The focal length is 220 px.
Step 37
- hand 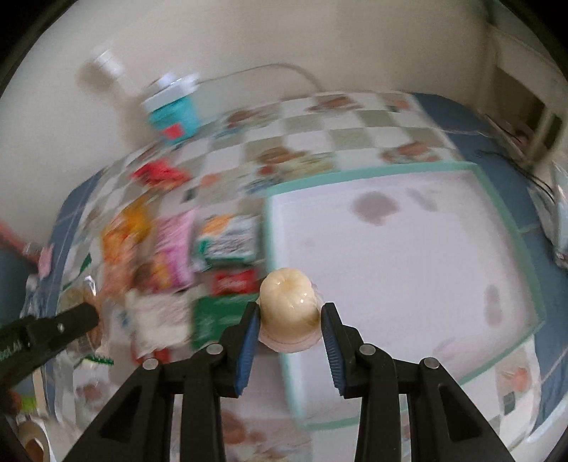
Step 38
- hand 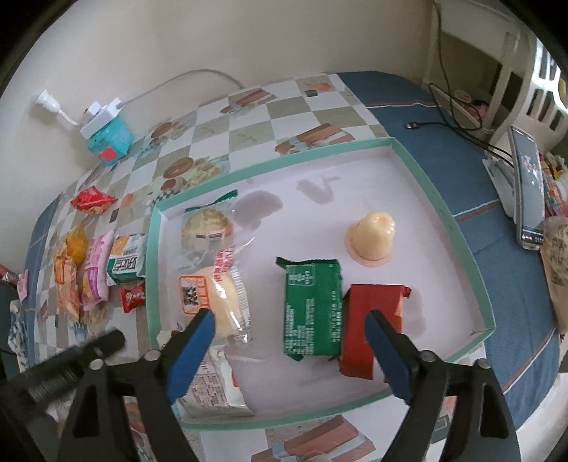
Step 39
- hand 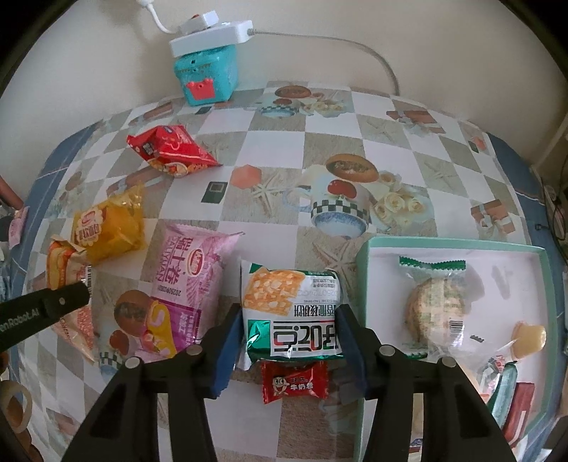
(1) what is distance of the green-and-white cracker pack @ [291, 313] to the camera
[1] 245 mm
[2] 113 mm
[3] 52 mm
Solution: 2
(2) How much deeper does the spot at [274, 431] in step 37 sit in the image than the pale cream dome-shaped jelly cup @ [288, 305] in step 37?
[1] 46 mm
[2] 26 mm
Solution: 1
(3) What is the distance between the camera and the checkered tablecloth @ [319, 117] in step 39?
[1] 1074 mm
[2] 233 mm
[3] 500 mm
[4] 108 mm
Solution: 2
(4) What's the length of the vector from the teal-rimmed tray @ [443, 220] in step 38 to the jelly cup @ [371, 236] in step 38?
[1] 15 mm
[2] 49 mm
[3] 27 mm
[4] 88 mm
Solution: 4
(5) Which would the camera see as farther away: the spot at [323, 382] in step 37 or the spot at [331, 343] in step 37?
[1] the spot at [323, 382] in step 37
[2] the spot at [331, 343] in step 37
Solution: 1
